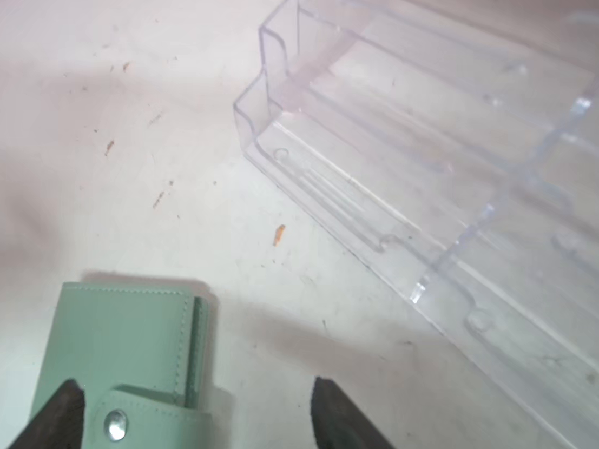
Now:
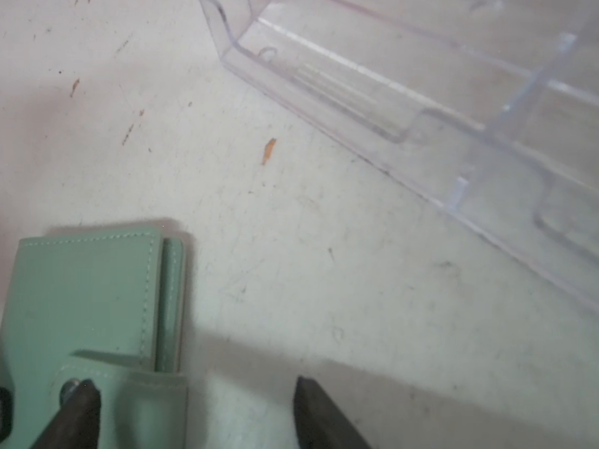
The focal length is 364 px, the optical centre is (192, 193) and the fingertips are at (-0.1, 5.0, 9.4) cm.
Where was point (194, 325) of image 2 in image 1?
[214, 370]
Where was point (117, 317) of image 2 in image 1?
[153, 360]
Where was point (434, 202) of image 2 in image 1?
[400, 295]
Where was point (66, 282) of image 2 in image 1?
[108, 325]
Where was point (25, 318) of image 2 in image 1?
[68, 352]
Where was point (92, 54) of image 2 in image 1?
[126, 120]
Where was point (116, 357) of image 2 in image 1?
[153, 393]
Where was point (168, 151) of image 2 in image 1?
[194, 220]
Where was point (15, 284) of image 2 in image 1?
[58, 322]
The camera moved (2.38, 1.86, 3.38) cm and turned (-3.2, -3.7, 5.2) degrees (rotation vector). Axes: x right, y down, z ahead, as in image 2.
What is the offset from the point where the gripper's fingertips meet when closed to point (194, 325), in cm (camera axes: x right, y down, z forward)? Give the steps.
Match in image 1: (214, 370)
Lens distortion: small
Corrected for the turn = (214, 370) rotated by (3.2, 3.7, -5.2) degrees = (252, 343)
Parallax in x = 252 - 194 = 58 px
Pixels from centre = 252 - 192 = 60 px
Depth = (focal length · move right - pixels from centre · move ahead) / parallax = (364 · 2.38 - 60 · 3.38) / 58 = (866.32 - 202.8) / 58 = 663.52 / 58 = 11.4 cm
Right of the camera ≈ 0.1 cm
Down from the camera ≈ 3.9 cm
From the fingertips = (right, down, depth) - fingertips = (0.1, 3.9, 11.4) - (-0.1, 5.0, 9.4) = (0.2, -1.1, 2.0) cm
Would closing now pinch that exact spot? no
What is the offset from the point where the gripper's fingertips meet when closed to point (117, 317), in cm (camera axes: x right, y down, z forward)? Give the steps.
Match in image 1: (153, 360)
Lens distortion: small
Corrected for the turn = (153, 360) rotated by (3.2, 3.7, -5.2) degrees = (191, 337)
Parallax in x = 191 - 117 = 74 px
Pixels from centre = 191 - 192 = -1 px
Depth = (focal length · move right - pixels from centre · move ahead) / parallax = (364 · 2.38 - (-1) · 3.38) / 74 = (866.32 - (-3.38)) / 74 = 869.7 / 74 = 11.8 cm
Right of the camera ≈ -2.4 cm
Down from the camera ≈ 3.7 cm
From the fingertips = (right, down, depth) - fingertips = (-2.4, 3.7, 11.8) - (-0.1, 5.0, 9.4) = (-2.3, -1.3, 2.4) cm
Would closing now pinch that exact spot? no
